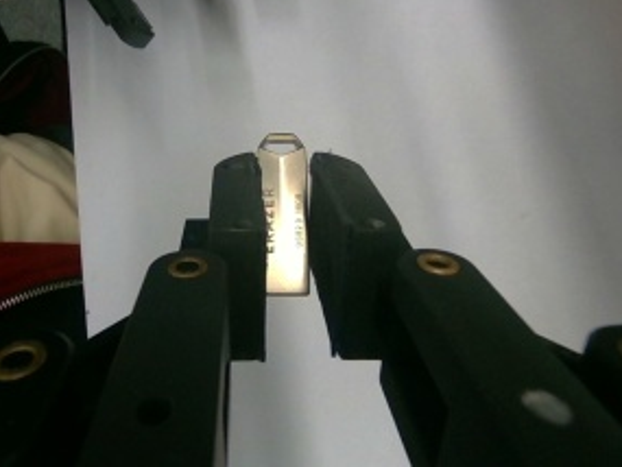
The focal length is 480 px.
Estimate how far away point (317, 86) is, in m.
0.288
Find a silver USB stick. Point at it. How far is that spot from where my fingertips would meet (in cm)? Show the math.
Where the fingertips would meet: pixel (287, 232), depth ≈ 11.2 cm
Silver USB stick: pixel (284, 214), depth ≈ 9.8 cm
Forward = object depth - fingertip depth = 9.8 - 11.2 = -1.4 cm
Right of the fingertips ≈ -0.2 cm
Down from the fingertips ≈ -0.4 cm
Total distance = √(forward² + right² + down²) = √((-1.4)² + (-0.2)² + (-0.4)²) = 1.5 cm
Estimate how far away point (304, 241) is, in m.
0.098
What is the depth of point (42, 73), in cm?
44.8
